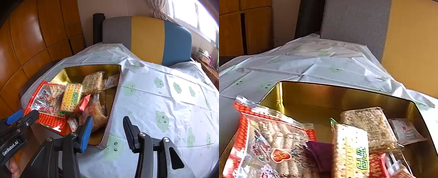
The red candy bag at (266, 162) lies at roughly 19 cm from the camera.
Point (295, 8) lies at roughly 138 cm from the camera.
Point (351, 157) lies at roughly 21 cm from the camera.
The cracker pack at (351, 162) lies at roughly 21 cm from the camera.
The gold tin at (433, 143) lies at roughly 24 cm from the camera.
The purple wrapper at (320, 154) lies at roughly 23 cm from the camera.
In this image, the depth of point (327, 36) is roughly 110 cm.
